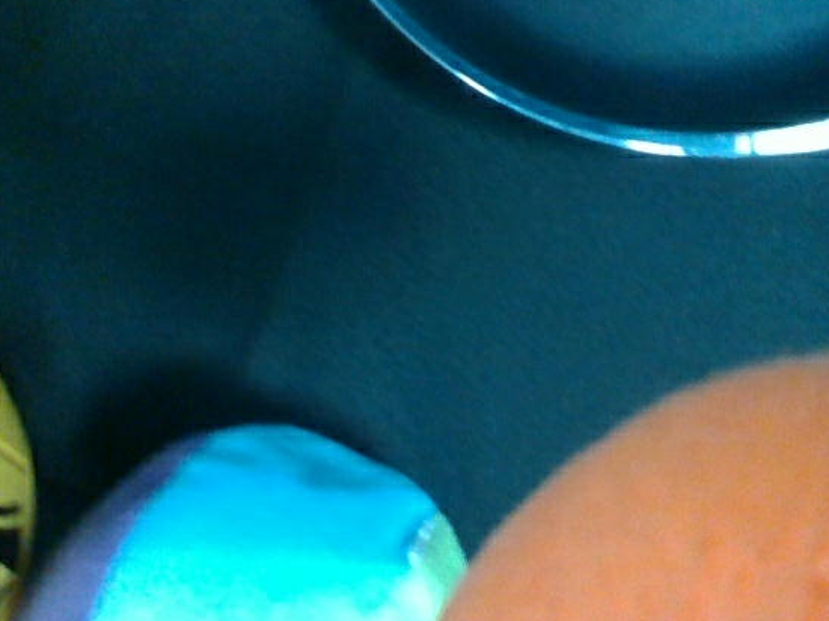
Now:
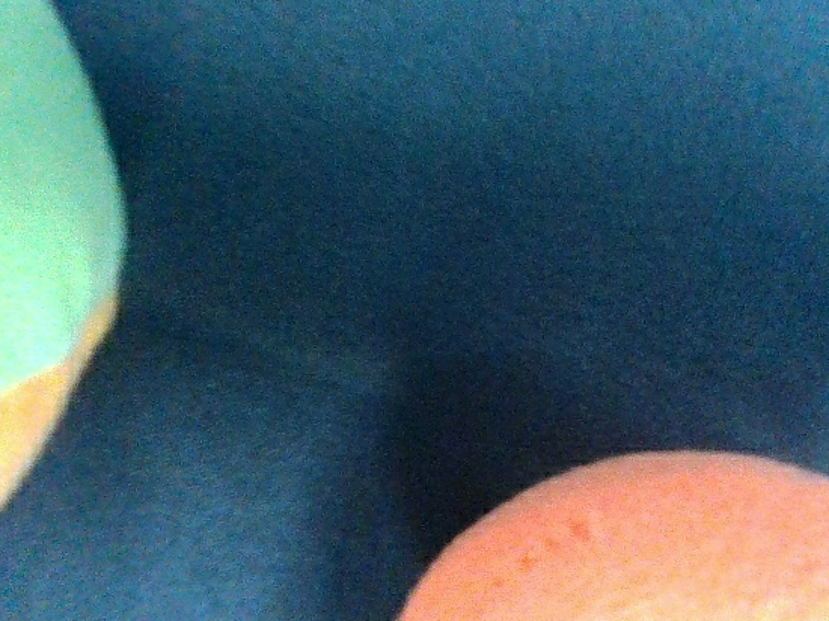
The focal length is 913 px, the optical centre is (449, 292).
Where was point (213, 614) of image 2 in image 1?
out of view
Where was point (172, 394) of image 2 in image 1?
out of view
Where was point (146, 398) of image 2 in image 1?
out of view
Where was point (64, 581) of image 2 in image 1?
out of view
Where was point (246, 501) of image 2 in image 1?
out of view
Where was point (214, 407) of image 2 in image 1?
out of view
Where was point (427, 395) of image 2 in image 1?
out of view
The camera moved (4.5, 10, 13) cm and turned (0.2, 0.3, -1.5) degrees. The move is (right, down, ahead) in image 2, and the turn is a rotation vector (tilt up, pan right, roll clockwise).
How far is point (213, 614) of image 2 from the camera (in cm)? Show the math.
Same point in image 1: out of view, so can't triangulate
Estimated depth ~ 13.6 cm
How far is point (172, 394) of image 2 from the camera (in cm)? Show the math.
Same point in image 1: out of view, so can't triangulate
Estimated depth ~ 13.6 cm
